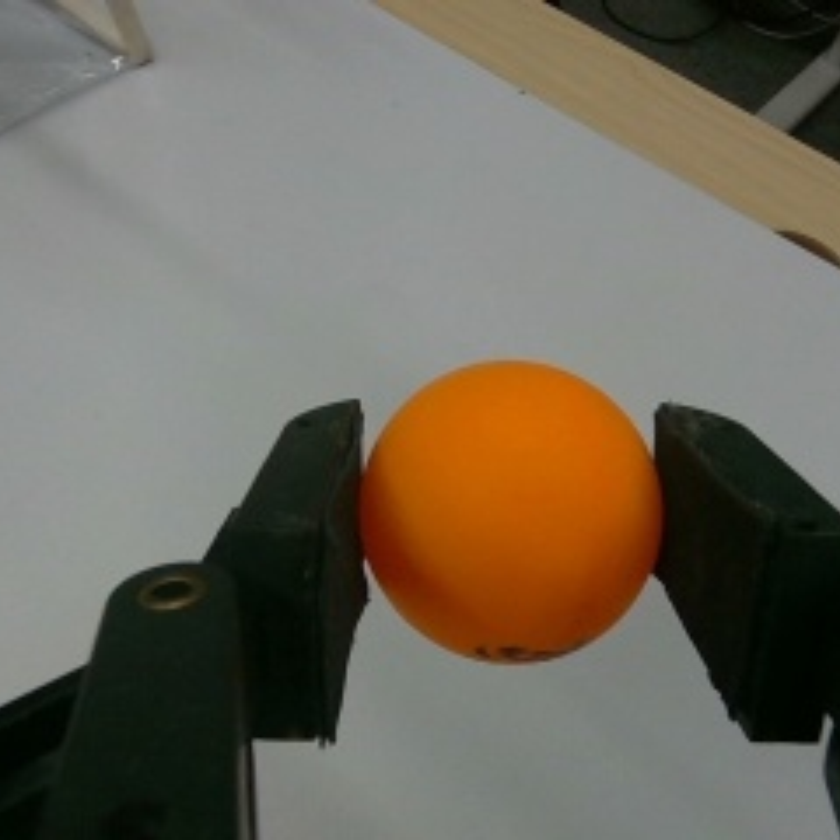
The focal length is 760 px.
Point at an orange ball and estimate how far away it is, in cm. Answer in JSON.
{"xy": [516, 512], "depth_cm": 8.1}
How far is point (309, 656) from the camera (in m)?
0.072
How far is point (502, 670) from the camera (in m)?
0.216
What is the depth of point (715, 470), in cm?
8.1
